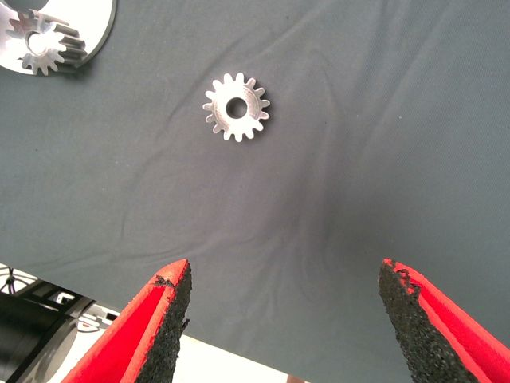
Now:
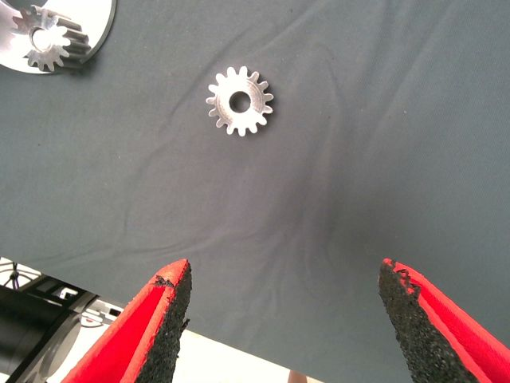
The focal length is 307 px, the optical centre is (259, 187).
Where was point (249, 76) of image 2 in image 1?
[245, 82]
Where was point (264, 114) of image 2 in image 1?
[260, 120]
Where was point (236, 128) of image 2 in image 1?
[233, 134]
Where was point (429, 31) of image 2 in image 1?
[423, 38]
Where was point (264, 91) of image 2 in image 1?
[261, 97]
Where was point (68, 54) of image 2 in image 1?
[63, 60]
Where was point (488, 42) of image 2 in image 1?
[480, 49]
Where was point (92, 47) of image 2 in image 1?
[88, 53]
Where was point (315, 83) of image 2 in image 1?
[311, 89]
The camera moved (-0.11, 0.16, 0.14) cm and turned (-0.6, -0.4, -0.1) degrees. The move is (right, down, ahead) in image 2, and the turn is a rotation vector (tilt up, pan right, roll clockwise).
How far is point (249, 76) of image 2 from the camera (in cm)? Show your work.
Match in image 1: (245, 82)
Lens distortion: small
With the camera's turn undone = (245, 82) rotated by (0.6, 0.4, 0.1) degrees = (247, 78)
Shift in x = 247 - 249 = -2 px, too small to triangulate
Estimated depth ≈ 24.3 cm
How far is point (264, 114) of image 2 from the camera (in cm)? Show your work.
Match in image 1: (260, 120)
Lens distortion: small
With the camera's turn undone = (260, 120) rotated by (0.6, 0.4, 0.1) degrees = (262, 117)
Shift in y = 117 - 114 = 3 px, too small to triangulate
Estimated depth ≈ 25.3 cm
